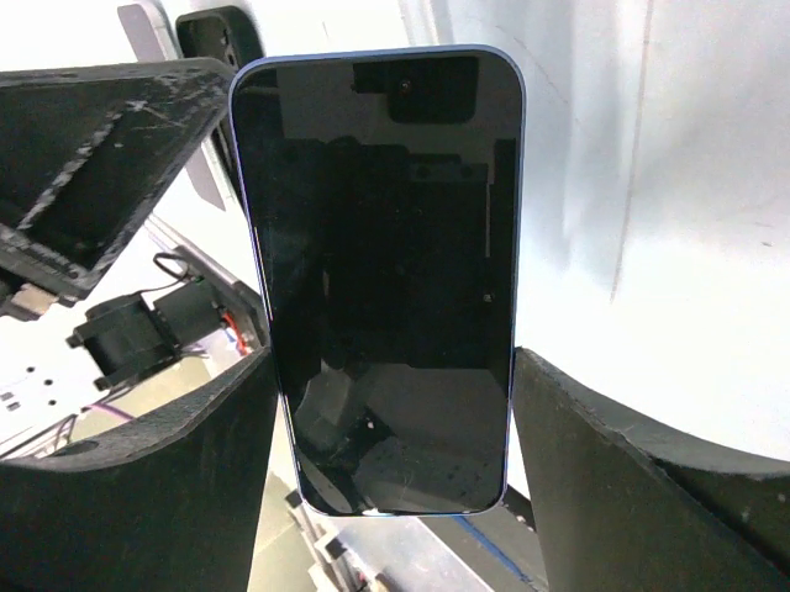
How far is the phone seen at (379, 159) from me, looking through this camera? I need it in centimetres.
The camera is 12.3 centimetres from the phone seen at (379, 159).

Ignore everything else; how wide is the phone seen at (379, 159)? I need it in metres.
0.070 metres wide.

